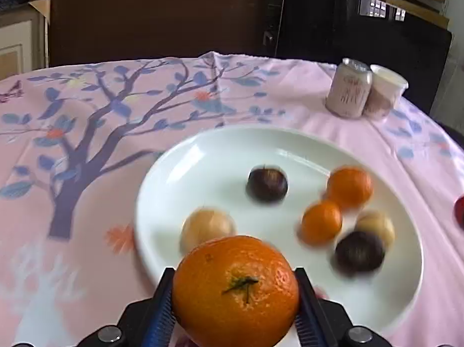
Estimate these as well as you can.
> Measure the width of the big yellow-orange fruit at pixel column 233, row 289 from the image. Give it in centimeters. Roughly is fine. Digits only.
4
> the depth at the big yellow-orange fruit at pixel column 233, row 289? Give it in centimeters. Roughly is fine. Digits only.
9
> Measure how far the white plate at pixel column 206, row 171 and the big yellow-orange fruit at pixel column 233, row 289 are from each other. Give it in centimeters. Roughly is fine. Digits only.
22
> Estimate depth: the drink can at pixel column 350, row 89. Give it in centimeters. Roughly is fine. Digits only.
44
